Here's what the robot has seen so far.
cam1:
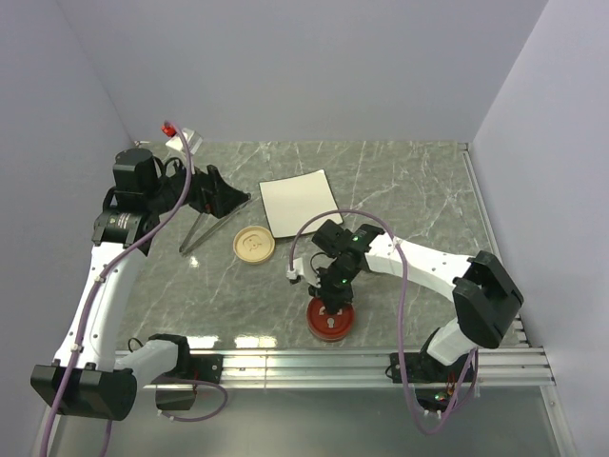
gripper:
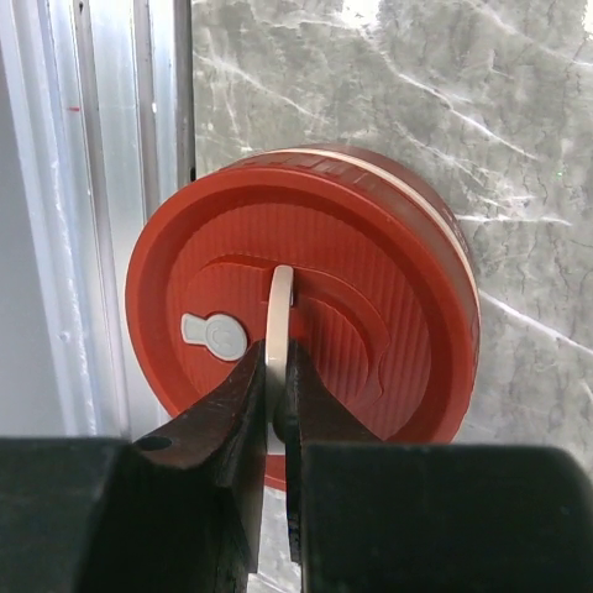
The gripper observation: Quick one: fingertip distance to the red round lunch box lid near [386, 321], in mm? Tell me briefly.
Straight-line range from the fingertips to the red round lunch box lid near [386, 321]: 34 mm.
